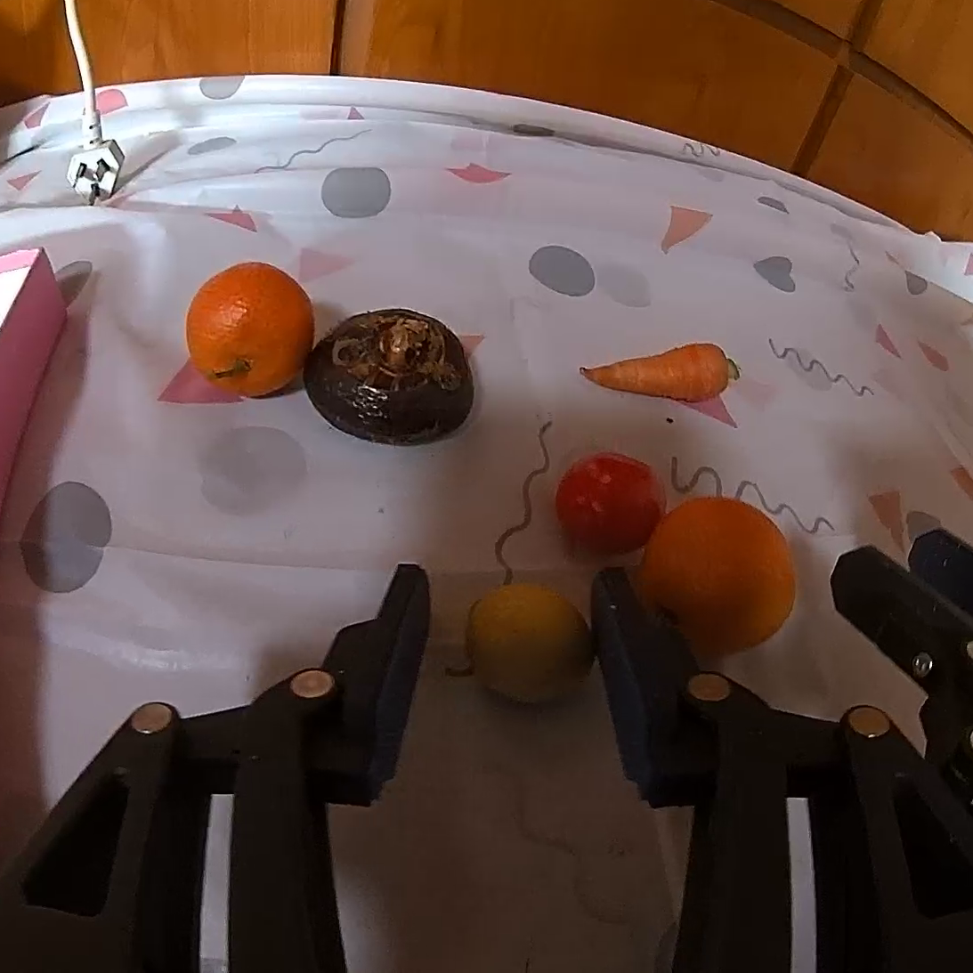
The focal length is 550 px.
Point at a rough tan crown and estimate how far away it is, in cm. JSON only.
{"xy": [400, 350], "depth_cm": 14.4}
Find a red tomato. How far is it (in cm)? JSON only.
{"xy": [608, 502], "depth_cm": 13.6}
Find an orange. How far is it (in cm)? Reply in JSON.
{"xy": [250, 328], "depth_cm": 13.2}
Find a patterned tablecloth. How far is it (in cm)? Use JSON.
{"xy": [424, 226], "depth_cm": 22.8}
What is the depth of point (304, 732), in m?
0.067
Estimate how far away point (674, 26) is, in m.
0.299
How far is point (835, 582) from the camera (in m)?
0.114
